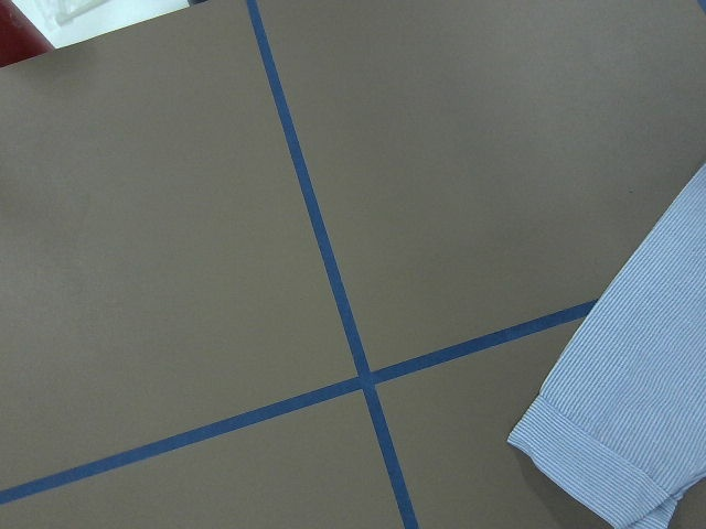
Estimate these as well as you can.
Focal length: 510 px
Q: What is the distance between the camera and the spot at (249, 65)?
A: approximately 488 mm
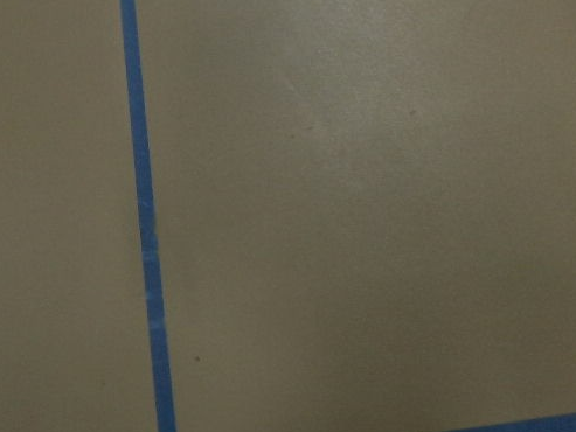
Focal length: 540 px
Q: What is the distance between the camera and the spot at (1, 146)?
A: approximately 332 mm
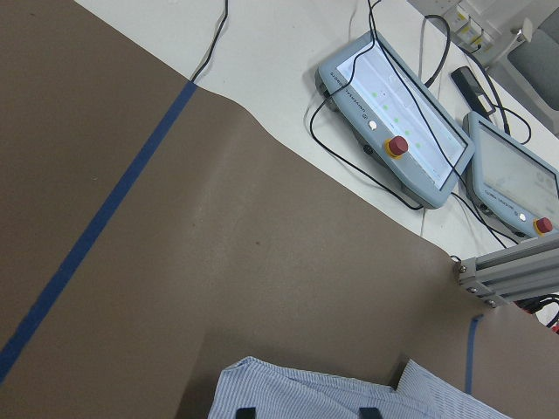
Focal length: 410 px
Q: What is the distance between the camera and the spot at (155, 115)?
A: approximately 354 mm
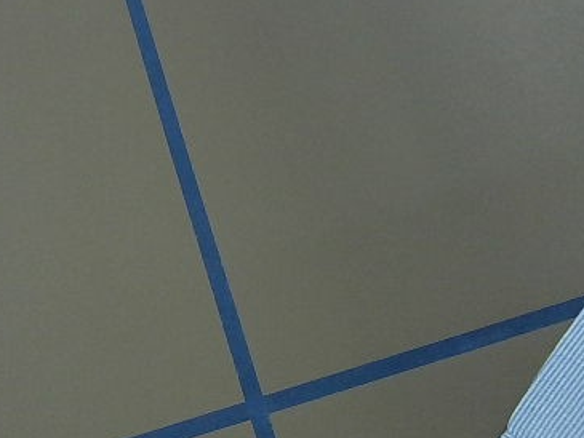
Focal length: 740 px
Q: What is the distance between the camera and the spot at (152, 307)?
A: approximately 417 mm
